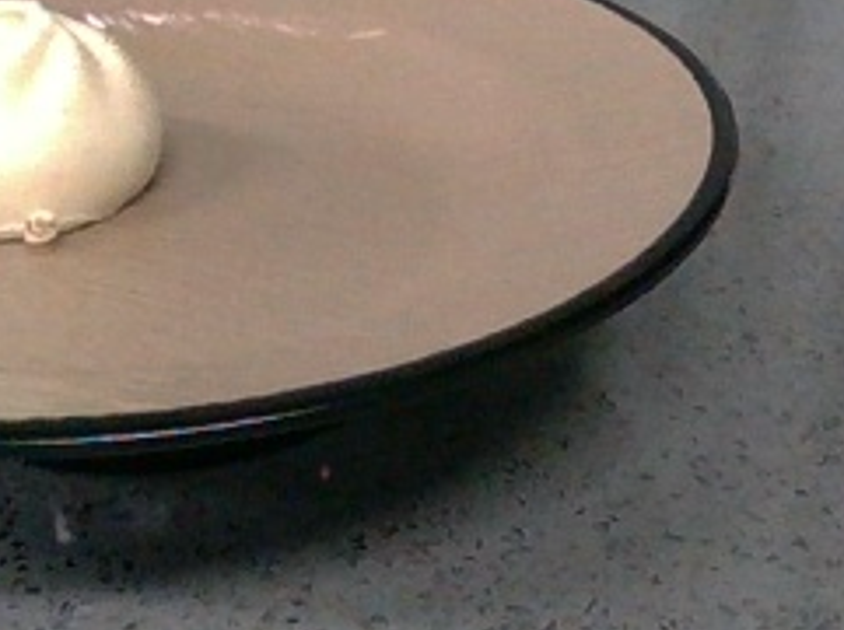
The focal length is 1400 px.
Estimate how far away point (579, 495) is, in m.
0.24
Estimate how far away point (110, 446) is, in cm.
16.5
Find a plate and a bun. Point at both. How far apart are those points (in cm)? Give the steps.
Plate: pixel (436, 166), depth: about 29.2 cm
Bun: pixel (8, 117), depth: about 24.8 cm
Gap in the image plane: about 7.7 cm
Depth gap = 29.2 - 24.8 = 4.4 cm
Distance = sqrt(gap in the image plane^2 + depth gap^2) = sqrt(7.7^2 + 4.4^2) = 8.9 cm
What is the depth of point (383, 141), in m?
0.30
